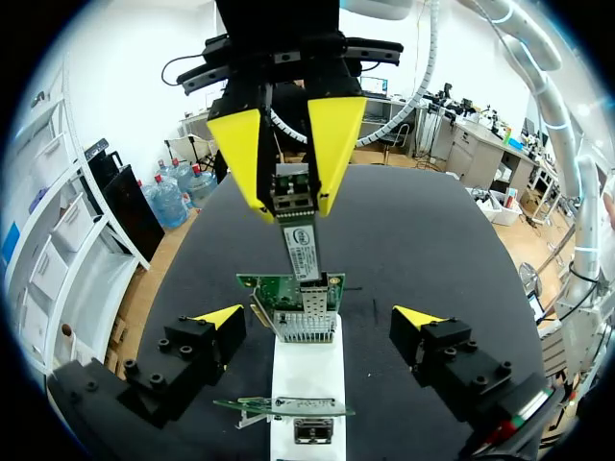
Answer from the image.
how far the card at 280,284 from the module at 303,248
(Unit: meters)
0.039 m
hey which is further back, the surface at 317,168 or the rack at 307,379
the rack at 307,379
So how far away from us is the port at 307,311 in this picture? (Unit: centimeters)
14.4 cm
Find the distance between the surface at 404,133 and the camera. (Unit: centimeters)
162.8 cm
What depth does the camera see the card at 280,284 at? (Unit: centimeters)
12.4 cm
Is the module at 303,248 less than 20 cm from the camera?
yes
